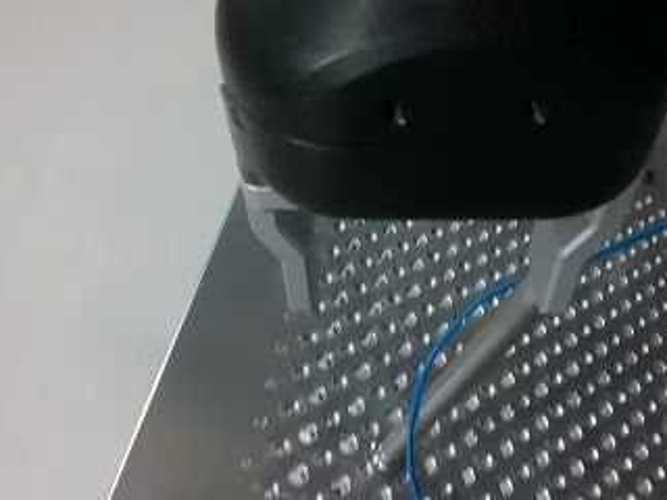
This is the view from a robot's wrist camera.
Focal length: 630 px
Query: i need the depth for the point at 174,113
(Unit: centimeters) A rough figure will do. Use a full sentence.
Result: Seen from the camera, the point at 174,113 lies at a depth of 41 cm.
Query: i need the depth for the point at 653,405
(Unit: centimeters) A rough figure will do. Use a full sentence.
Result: Seen from the camera, the point at 653,405 lies at a depth of 36 cm.
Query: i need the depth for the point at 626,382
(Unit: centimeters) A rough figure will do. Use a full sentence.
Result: Seen from the camera, the point at 626,382 lies at a depth of 36 cm.
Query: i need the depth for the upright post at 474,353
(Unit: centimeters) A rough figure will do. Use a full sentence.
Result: Seen from the camera, the upright post at 474,353 lies at a depth of 21 cm.
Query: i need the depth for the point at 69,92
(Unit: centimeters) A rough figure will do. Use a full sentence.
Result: Seen from the camera, the point at 69,92 lies at a depth of 40 cm.
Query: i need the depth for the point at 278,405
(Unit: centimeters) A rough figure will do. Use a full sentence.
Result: Seen from the camera, the point at 278,405 lies at a depth of 30 cm.
